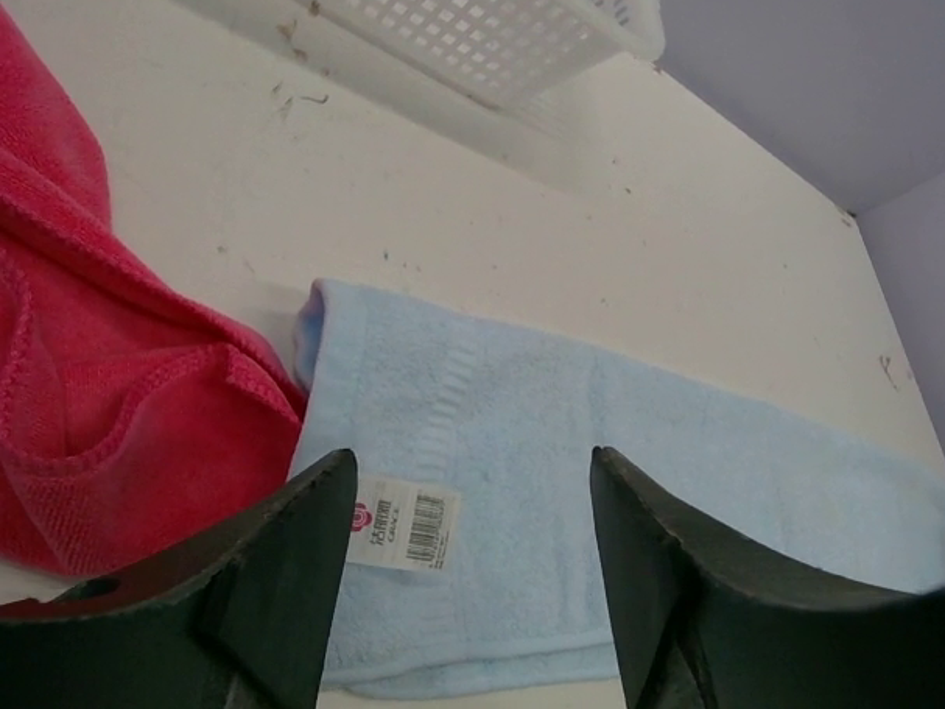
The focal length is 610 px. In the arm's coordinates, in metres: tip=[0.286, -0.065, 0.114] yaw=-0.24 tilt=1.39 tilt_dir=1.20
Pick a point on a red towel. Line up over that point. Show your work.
Red towel: at (150, 412)
Going straight down, the gripper lands at: (313, 535)
Error right in the image ≈ -0.065 m
Error up in the image ≈ 0.022 m
Image right, in the arm's axes = (cos(yaw), sin(yaw)) = (cos(-0.24), sin(-0.24)) = (0.971, -0.238)
Image up, in the arm's axes = (-sin(yaw), cos(yaw)) = (0.238, 0.971)
Move = error right × image right + error up × image up = -0.065 × (0.971, -0.238) + 0.022 × (0.238, 0.971) = (-0.058, 0.037) m
New position = tip + move = (0.286, -0.065) + (-0.058, 0.037) = (0.228, -0.028) m
Length of the move = √((-0.058)² + 0.037²) = 0.069 m
Already lined up (within 0.02 m)? 0.069 ≥ 0.02, so no
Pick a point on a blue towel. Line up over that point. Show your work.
Blue towel: at (492, 412)
Going straight down, the gripper lands at: (313, 535)
Error right in the image ≈ 0.079 m
Error up in the image ≈ 0.071 m
Image right, in the arm's axes = (cos(yaw), sin(yaw)) = (cos(-0.24), sin(-0.24)) = (0.971, -0.238)
Image up, in the arm's axes = (-sin(yaw), cos(yaw)) = (0.238, 0.971)
Move = error right × image right + error up × image up = 0.079 × (0.971, -0.238) + 0.071 × (0.238, 0.971) = (0.094, 0.050) m
New position = tip + move = (0.286, -0.065) + (0.094, 0.050) = (0.380, -0.015) m
Length of the move = √(0.094² + 0.050²) = 0.106 m
Already lined up (within 0.02 m)? 0.106 ≥ 0.02, so no
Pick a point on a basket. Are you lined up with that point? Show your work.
Basket: at (500, 38)
Going straight down, the gripper lands at: (313, 535)
Error right in the image ≈ 0.041 m
Error up in the image ≈ 0.262 m
Image right, in the arm's axes = (cos(yaw), sin(yaw)) = (cos(-0.24), sin(-0.24)) = (0.971, -0.238)
Image up, in the arm's axes = (-sin(yaw), cos(yaw)) = (0.238, 0.971)
Move = error right × image right + error up × image up = 0.041 × (0.971, -0.238) + 0.262 × (0.238, 0.971) = (0.102, 0.245) m
New position = tip + move = (0.286, -0.065) + (0.102, 0.245) = (0.388, 0.180) m
Length of the move = √(0.102² + 0.245²) = 0.265 m
Lined up (within 0.02 m)? 0.265 ≥ 0.02, so no
